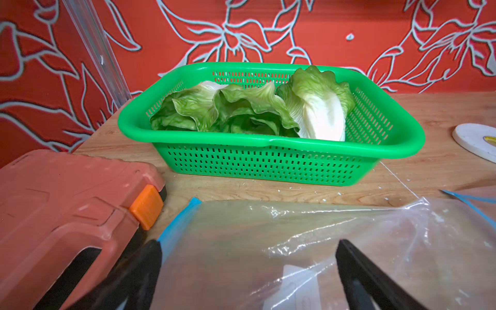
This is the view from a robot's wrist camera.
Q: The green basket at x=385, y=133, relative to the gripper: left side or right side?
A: right
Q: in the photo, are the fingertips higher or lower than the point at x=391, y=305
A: higher
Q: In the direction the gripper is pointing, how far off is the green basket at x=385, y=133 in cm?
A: 15.9 cm
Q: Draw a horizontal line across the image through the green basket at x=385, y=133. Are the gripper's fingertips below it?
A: yes
